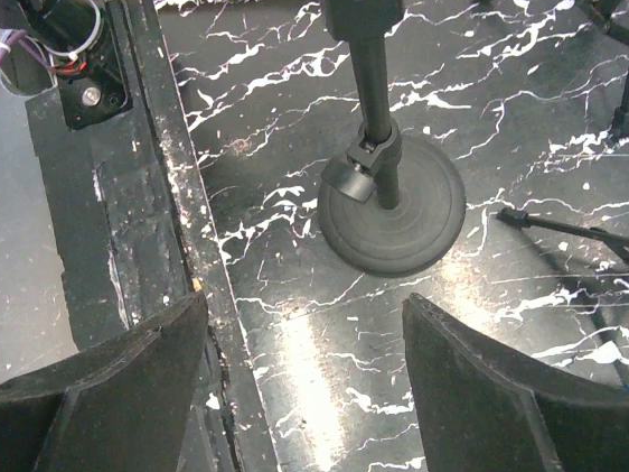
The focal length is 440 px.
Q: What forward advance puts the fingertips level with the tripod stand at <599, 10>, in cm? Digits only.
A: 25.9
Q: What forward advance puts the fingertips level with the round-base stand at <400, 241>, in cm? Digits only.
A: 14.5
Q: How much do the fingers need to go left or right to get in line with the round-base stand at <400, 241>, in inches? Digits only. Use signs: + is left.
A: -2.9
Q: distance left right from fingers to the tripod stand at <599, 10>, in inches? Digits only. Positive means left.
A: -8.5
